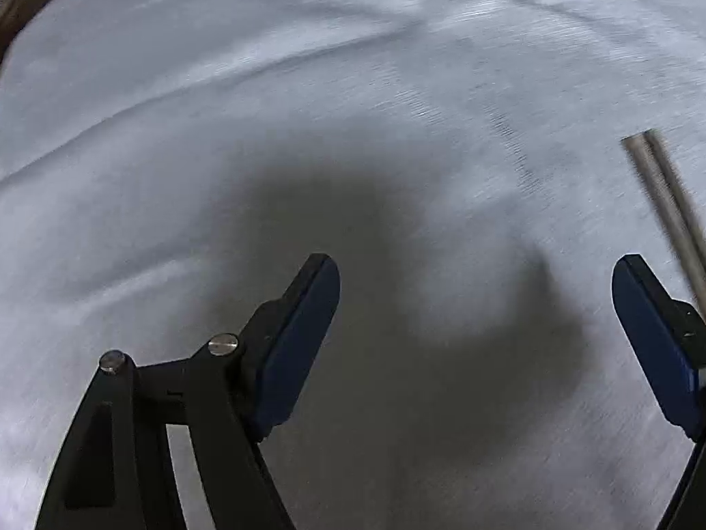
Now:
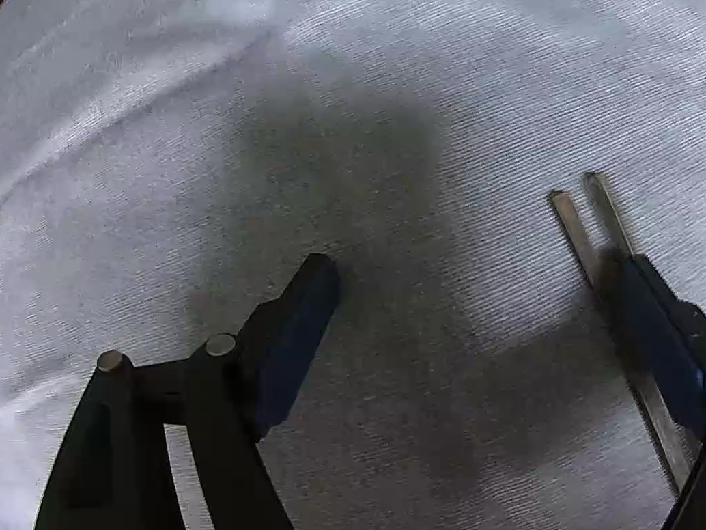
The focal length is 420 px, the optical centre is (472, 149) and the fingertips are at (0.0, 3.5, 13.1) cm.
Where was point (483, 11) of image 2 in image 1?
[572, 30]
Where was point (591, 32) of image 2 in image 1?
[641, 51]
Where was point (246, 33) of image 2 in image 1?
[401, 18]
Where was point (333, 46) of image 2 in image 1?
[469, 38]
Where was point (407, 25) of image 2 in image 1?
[522, 32]
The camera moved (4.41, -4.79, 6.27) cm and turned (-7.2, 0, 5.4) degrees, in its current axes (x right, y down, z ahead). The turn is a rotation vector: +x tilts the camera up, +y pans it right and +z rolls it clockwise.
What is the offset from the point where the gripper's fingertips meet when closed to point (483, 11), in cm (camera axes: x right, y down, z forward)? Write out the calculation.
In image 1: (572, 30)
Lens distortion: too large to triangulate
Estimated depth ~ 15.1 cm
Right of the camera = (x - centre x) * depth / focal length = (483 - 472) * 15.1 / 420 = 0.4 cm
Down from the camera = (y - centre y) * depth / focal length = (11 - 149) * 15.1 / 420 = -5.0 cm
From the fingertips = (right, down, depth) - fingertips = (0.4, -5.0, 15.1) - (0.0, 3.5, 13.1) = (0.4, -8.5, 2.0) cm
Would the fingertips close on that exact spot? no
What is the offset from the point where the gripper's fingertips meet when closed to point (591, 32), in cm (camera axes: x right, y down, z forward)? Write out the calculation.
In image 1: (641, 51)
Lens distortion: too large to triangulate
Estimated depth ~ 15.0 cm
Right of the camera ~ 4.5 cm
Down from the camera ~ -4.4 cm
From the fingertips = (right, down, depth) - fingertips = (4.5, -4.4, 15.0) - (0.0, 3.5, 13.1) = (4.5, -7.9, 1.9) cm
Would the fingertips close on that exact spot? no
